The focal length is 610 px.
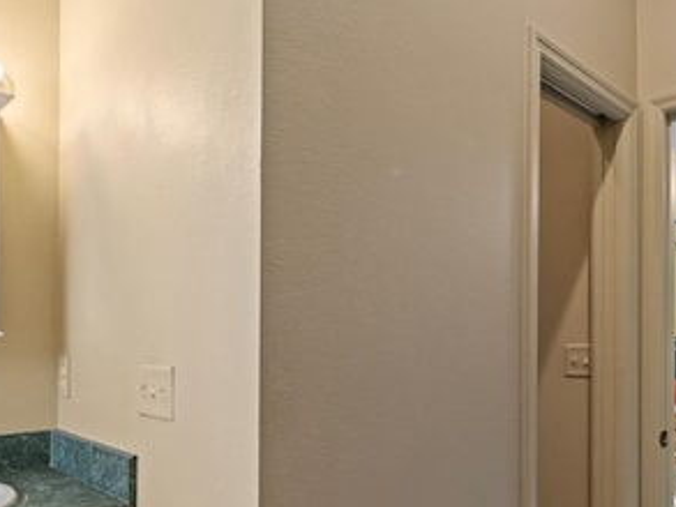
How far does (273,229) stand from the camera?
105cm

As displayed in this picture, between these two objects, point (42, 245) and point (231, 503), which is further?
point (42, 245)

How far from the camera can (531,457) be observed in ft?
4.98

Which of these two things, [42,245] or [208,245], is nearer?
[208,245]

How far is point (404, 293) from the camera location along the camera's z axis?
1260 mm

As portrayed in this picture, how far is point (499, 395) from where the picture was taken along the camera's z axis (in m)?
1.47

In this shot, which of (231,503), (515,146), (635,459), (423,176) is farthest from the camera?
(635,459)

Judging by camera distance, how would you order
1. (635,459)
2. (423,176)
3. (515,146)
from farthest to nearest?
(635,459) > (515,146) > (423,176)

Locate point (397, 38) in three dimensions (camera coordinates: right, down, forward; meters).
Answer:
(0.12, -0.43, 1.32)

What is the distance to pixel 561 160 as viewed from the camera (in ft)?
7.59

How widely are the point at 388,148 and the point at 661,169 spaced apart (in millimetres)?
1243

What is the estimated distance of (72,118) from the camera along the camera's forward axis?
6.02 ft

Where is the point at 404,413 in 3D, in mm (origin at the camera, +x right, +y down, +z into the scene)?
(140, 340, 1227)

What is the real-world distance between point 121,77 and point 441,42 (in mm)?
781

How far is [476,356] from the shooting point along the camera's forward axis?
1.42 metres

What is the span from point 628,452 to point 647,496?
17cm

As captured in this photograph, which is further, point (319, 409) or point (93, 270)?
point (93, 270)

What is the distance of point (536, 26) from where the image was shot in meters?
1.74

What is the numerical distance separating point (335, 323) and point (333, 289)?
0.21ft

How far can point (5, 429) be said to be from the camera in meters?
1.71

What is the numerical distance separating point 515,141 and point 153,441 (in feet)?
3.78

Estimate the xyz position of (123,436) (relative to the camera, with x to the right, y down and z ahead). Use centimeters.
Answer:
(-51, 45, 141)

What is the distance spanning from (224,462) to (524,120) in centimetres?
116
